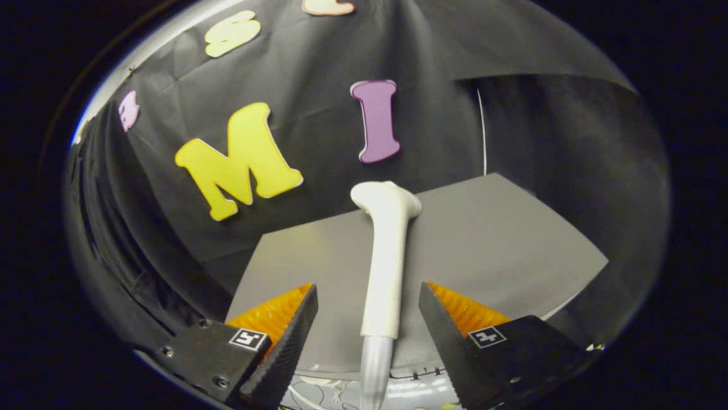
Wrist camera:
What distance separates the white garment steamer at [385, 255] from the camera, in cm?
20.5 centimetres.
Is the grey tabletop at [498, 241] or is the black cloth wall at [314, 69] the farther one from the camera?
The black cloth wall.
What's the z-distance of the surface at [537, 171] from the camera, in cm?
39.3 centimetres.
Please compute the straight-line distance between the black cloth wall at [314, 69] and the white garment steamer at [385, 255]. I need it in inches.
23.3 inches.
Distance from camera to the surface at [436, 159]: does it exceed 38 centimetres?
Yep.
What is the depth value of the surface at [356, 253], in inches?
11.4 inches.
